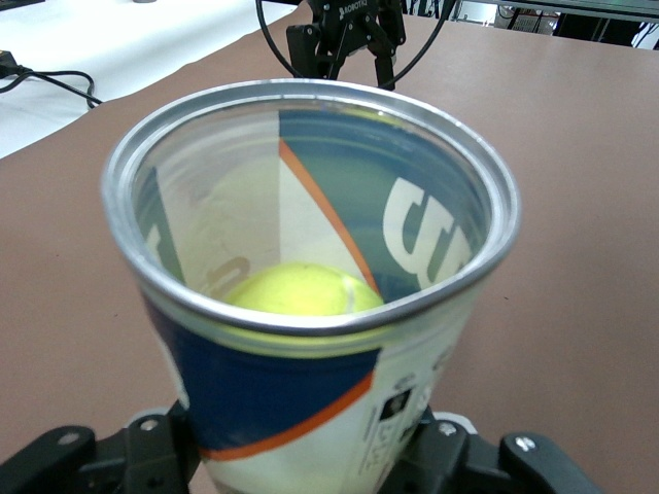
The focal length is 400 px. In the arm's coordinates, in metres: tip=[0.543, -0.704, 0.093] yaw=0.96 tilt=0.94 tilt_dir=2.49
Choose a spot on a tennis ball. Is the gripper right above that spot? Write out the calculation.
Tennis ball: at (293, 288)
Going straight down, the gripper lands at: (309, 481)
Offset right in the image ≈ -0.006 m
Offset up in the image ≈ 0.028 m
Image right, in the arm's axes = (cos(yaw), sin(yaw)) = (cos(0.96), sin(0.96)) = (0.574, 0.819)
Image up, in the arm's axes = (-sin(yaw), cos(yaw)) = (-0.819, 0.574)
Move = offset right × image right + offset up × image up = -0.006 × (0.574, 0.819) + 0.028 × (-0.819, 0.574) = (-0.026, 0.011) m
New position = tip + move = (0.543, -0.704) + (-0.026, 0.011) = (0.517, -0.693) m
Length of the move = √((-0.026)² + 0.011²) = 0.028 m
Lined up (within 0.02 m)? 0.028 ≥ 0.02, so no
